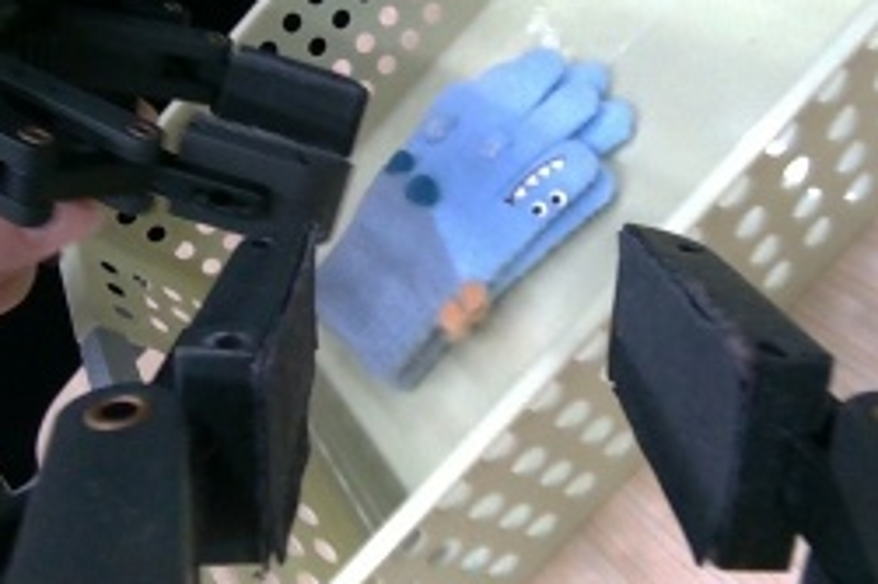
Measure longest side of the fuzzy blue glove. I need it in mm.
137 millimeters
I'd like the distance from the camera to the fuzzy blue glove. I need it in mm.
267 millimeters
